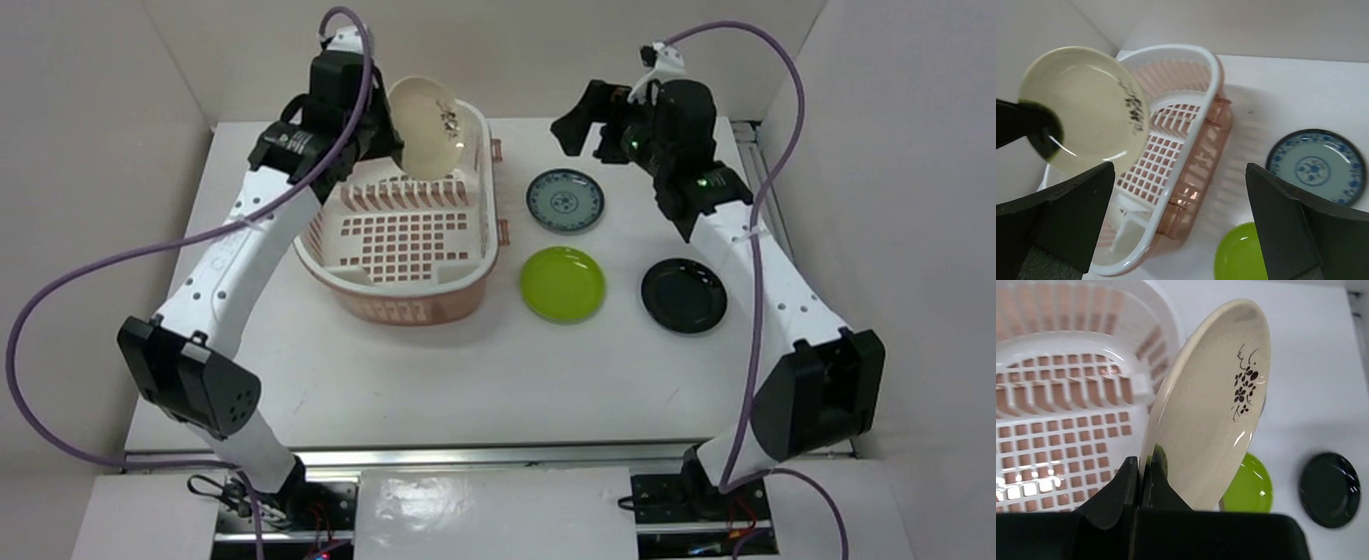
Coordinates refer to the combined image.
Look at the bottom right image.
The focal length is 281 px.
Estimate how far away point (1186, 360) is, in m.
0.119
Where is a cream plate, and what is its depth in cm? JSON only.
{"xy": [1213, 407], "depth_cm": 19.5}
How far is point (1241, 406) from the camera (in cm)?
22.0
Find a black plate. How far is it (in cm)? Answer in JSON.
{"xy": [1330, 489], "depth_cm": 55.0}
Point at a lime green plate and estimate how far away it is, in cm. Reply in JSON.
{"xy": [1251, 485], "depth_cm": 50.1}
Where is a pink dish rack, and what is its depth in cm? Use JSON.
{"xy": [1035, 403], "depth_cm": 38.0}
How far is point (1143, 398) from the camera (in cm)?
42.5
